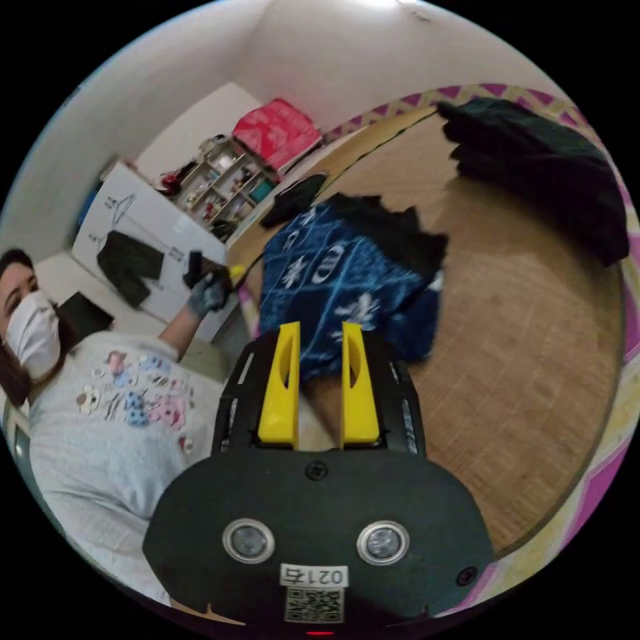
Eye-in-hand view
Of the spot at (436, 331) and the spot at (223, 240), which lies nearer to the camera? the spot at (436, 331)
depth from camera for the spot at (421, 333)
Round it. 0.2 metres
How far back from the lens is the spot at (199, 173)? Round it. 1.9 metres
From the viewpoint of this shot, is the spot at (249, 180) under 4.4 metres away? yes
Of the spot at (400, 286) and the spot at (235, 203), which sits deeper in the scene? the spot at (235, 203)
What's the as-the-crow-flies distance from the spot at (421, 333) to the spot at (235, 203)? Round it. 3.2 metres
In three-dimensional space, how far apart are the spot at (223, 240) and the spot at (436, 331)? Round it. 2.8 metres
